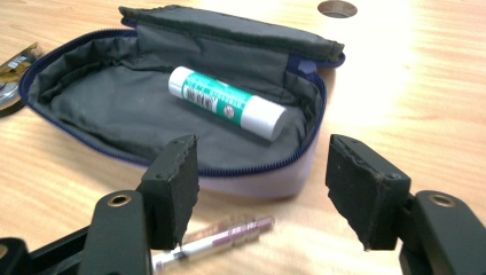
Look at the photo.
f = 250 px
Operator: Width across the glue stick, please. I need it in inches. Roughly is fine.
Robot: 1
Operator: Give me the depth of the glue stick. I need it in inches. Roughly is fine.
Robot: 7
Operator: Depth of the pencil case from the viewer? I need it in inches. Roughly is fine.
Robot: 8
Operator: Please report the distance between the lens and the pen. I need it in inches. Roughly is fine.
Robot: 6
